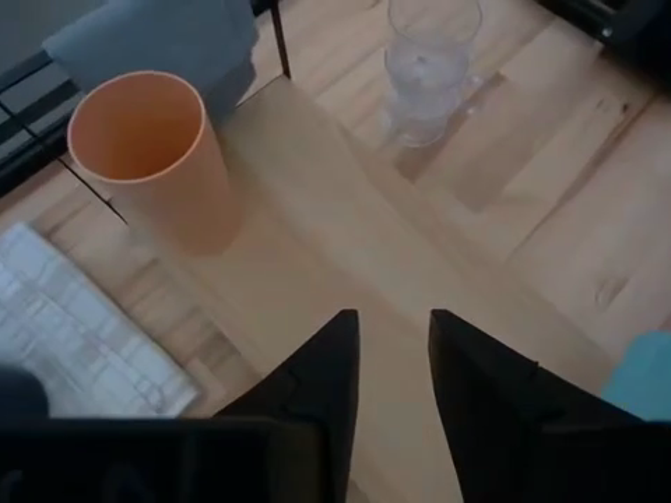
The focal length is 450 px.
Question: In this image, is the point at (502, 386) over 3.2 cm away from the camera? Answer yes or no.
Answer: Yes

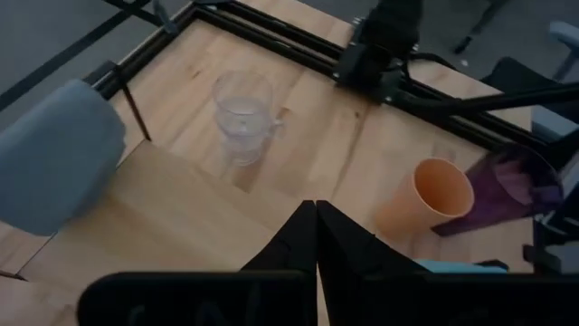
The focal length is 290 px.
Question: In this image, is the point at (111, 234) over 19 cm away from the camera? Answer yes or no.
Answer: Yes

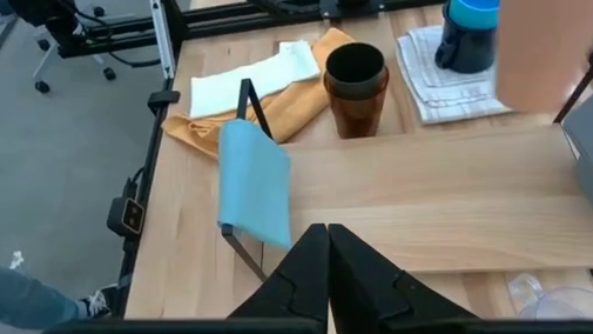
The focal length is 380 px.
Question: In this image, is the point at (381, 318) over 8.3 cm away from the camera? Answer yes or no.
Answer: No

